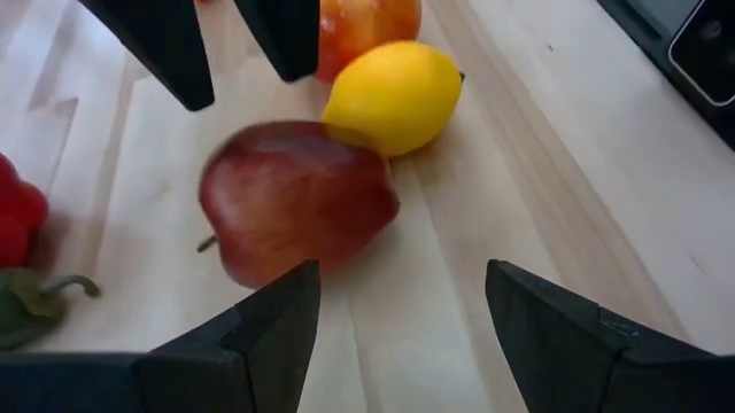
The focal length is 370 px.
[request] pos of the apple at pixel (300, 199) relative to cam, x forward, y right, z down, in millimetres
[reply] (130, -25, -4)
